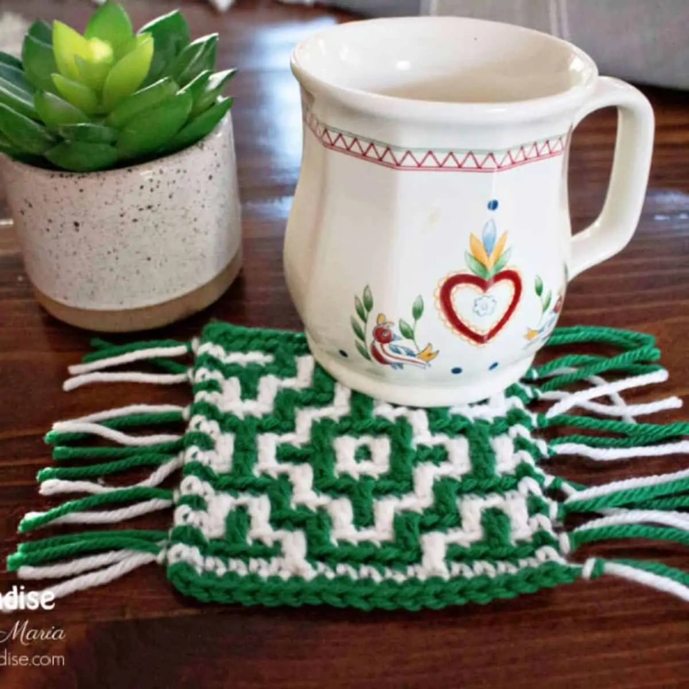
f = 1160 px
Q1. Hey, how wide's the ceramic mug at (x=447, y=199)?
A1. about 11.7 centimetres

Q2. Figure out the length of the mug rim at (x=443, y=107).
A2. about 8.1 centimetres

